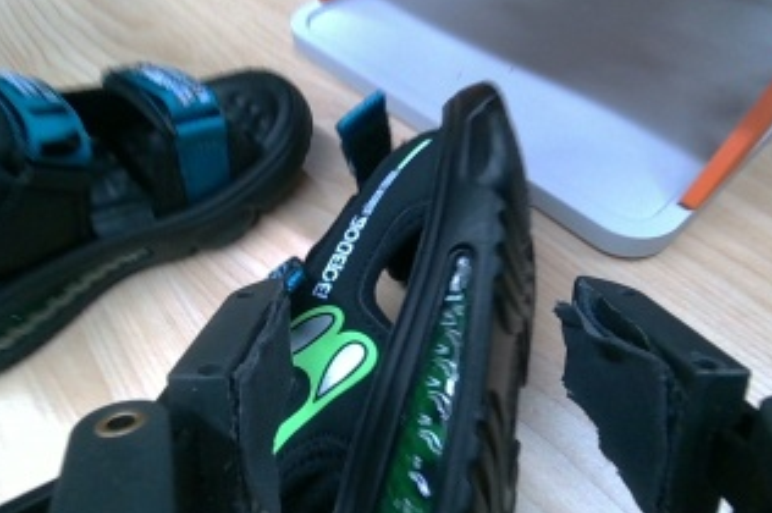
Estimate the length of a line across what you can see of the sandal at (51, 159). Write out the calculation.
Real span ~ 8.3 cm
Edges: (3, 74), (119, 280)
Span in pixels = sqrt((119 - 3)**2 + (280 - 74)**2) = 236 px
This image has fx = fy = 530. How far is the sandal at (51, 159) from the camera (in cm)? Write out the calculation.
Distance from the camera = focal length * real span / span in pixels = 530 * 8.3 / 236 = 18.6 cm
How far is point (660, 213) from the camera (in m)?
0.212
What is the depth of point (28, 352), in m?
0.206
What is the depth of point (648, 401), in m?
0.076
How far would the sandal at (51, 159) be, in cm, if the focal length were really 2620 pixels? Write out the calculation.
Distance from the camera = focal length * real span / span in pixels = 2620 * 8.3 / 236 = 92.1 cm
